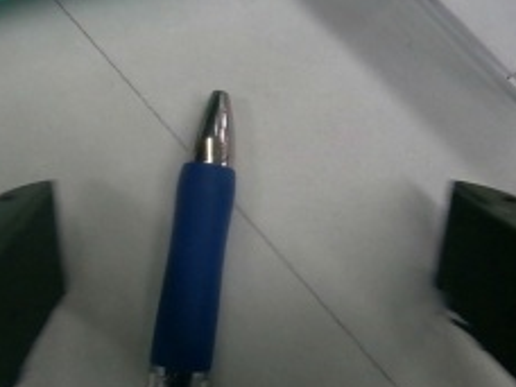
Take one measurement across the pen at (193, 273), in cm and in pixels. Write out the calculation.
Actual size ≈ 1.0 cm
Edges: (166, 269), (220, 277)
Size in the image = √((220 - 166)² + (277 - 269)²) = 55 px
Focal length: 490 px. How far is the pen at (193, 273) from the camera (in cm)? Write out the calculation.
Distance = focal length · actual size / size in the image = 490 · 1.0 / 55 = 8.9 cm
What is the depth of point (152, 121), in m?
0.11
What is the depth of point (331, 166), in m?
0.11
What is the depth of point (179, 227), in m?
0.10
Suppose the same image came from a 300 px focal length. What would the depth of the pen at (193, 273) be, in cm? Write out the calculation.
Distance = focal length · actual size / size in the image = 300 · 1.0 / 55 = 5.5 cm
